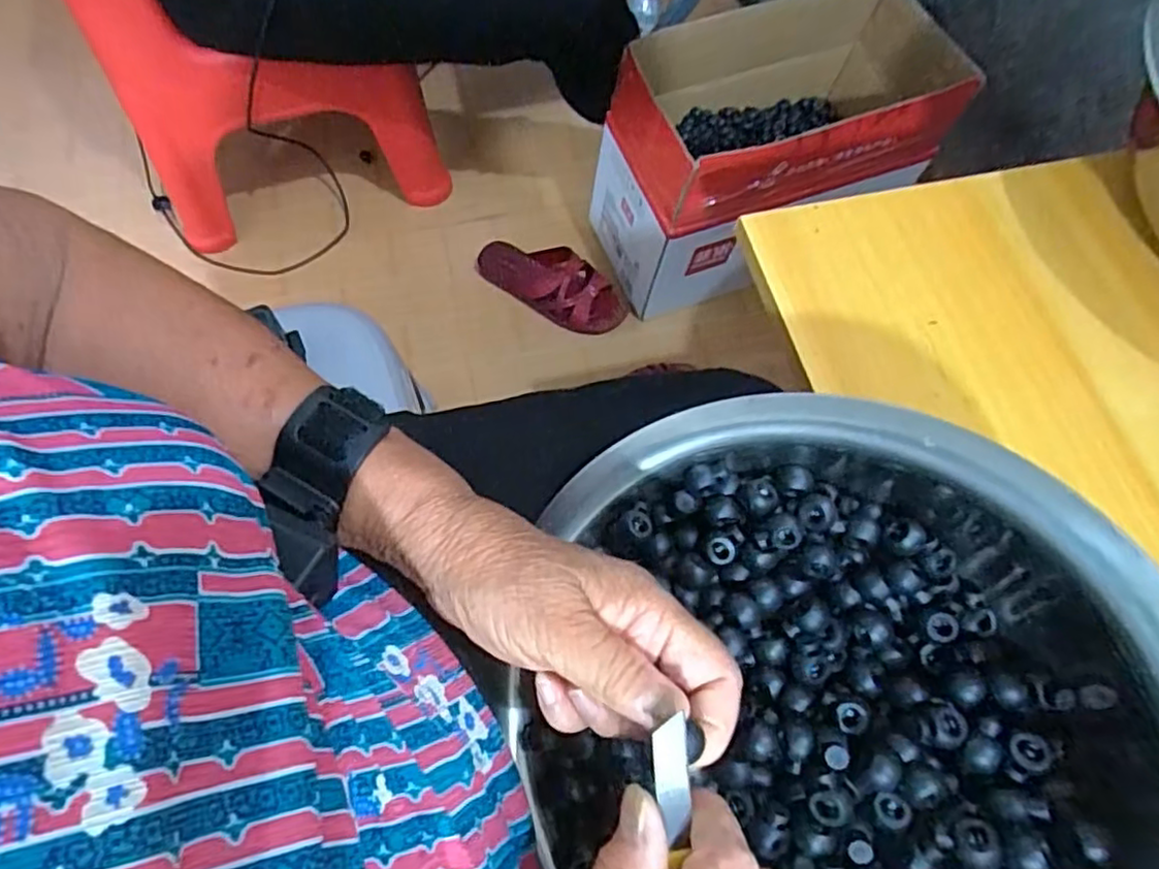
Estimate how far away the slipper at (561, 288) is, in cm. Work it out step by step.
Opposite edges: (490, 242), (621, 323)
True size parallel to the image plane ≈ 22.7 cm
Size in the image = √((621 - 490)² + (323 - 242)²) = 154 px
Focal length ≈ 680 px
Depth = focal length · true size / size in the image = 680 · 22.7 / 154 = 100.2 cm
